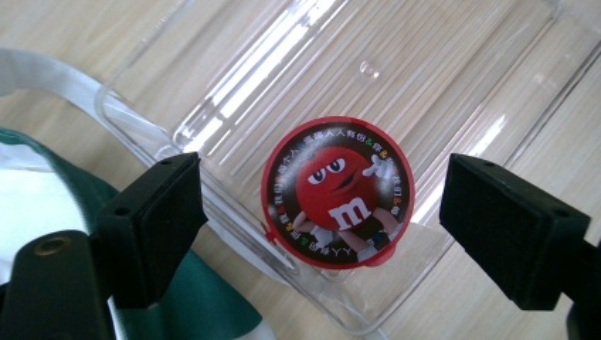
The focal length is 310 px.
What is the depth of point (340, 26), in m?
0.220
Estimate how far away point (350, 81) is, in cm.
21.6
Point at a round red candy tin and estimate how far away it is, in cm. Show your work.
Location: (339, 191)
Endpoints: (338, 116), (338, 268)
Span in the image = 268 - 116 = 152 px
Real span: about 6.4 cm
Distance from the camera = focal length * real span / span in the image = 310 * 6.4 / 152 = 13.1 cm
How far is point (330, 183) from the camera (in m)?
0.128
